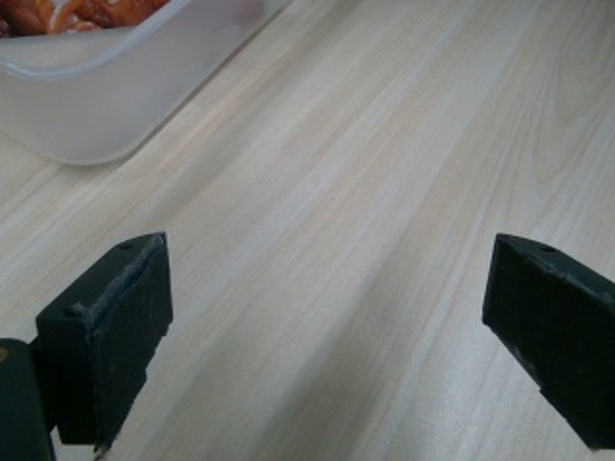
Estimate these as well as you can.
The z-distance from the camera to point (x=250, y=375) is 0.125 metres.
Along the camera's viewing axis, point (x=542, y=171) is 0.183 metres out.
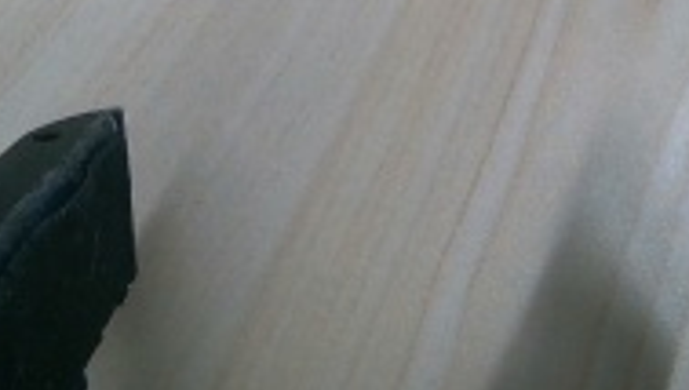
The z-distance from the camera to point (x=373, y=82) is 0.122 metres.
Along the camera's viewing axis, point (x=475, y=173) is 0.119 metres out.
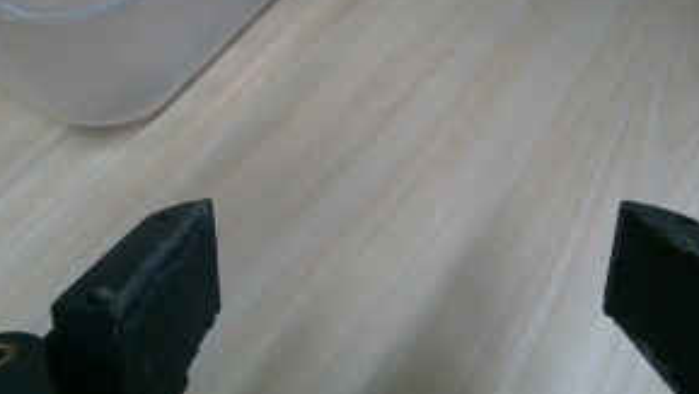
The z-distance from the camera to point (x=1, y=8) is 0.102 metres.
Along the camera's viewing axis, point (x=59, y=42) is 0.114 metres out.
